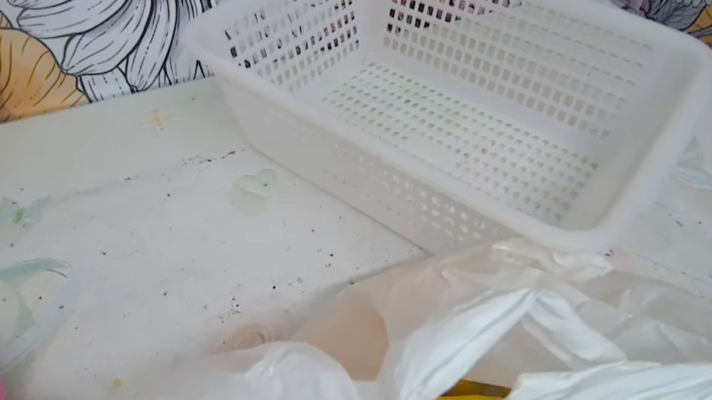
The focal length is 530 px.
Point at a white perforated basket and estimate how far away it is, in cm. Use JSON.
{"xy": [489, 107], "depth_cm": 51.8}
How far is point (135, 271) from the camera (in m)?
0.400
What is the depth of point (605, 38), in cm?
44.0
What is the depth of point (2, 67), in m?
0.503
